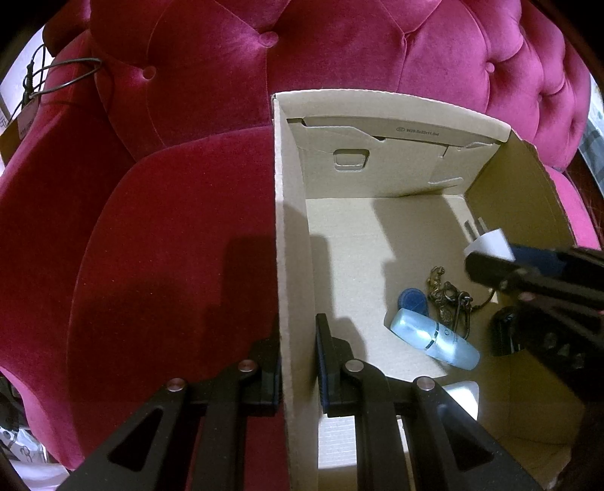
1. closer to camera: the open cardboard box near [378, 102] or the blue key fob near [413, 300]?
The open cardboard box
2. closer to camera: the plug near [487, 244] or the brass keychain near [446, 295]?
The plug
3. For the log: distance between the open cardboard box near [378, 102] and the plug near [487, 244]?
Around 119 mm
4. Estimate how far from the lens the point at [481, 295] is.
Around 176 mm
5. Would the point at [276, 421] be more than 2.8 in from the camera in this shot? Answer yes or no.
Yes
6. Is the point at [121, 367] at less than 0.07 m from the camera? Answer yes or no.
No
